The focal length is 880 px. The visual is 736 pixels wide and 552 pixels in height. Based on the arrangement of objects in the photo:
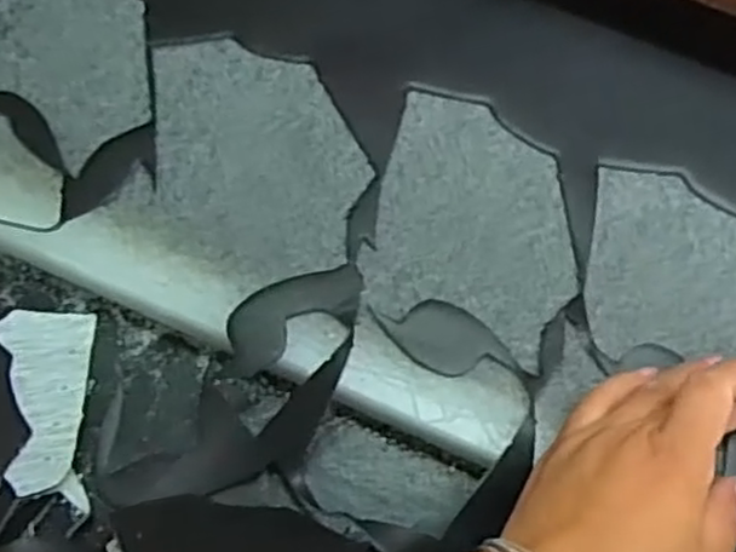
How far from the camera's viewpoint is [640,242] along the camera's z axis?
44.0 centimetres

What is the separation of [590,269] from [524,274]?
32 mm

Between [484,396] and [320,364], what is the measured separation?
0.080 meters

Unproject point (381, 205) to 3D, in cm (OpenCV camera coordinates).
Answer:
(0.8, -3.4, 45.0)

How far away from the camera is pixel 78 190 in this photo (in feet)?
1.499

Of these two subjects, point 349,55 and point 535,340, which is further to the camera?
point 349,55

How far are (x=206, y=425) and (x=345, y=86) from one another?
191 millimetres

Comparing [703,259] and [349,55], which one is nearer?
[703,259]

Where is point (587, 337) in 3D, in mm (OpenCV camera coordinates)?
(106, 30, 416)

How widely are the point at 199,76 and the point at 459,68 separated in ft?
0.451

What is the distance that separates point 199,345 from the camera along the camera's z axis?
1.501 feet

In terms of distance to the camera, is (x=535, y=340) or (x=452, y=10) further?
(x=452, y=10)

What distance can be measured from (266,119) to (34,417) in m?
0.190

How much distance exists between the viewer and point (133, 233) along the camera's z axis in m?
0.444

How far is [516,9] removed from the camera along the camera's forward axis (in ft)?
1.584

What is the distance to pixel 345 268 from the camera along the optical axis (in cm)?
43.7

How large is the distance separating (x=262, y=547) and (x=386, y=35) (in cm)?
27.9

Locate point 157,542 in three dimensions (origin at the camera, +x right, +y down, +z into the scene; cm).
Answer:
(-9.5, 12.2, 39.2)

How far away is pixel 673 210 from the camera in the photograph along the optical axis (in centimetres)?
44.5

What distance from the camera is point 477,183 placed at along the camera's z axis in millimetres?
453

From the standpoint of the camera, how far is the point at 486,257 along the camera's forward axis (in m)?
0.438
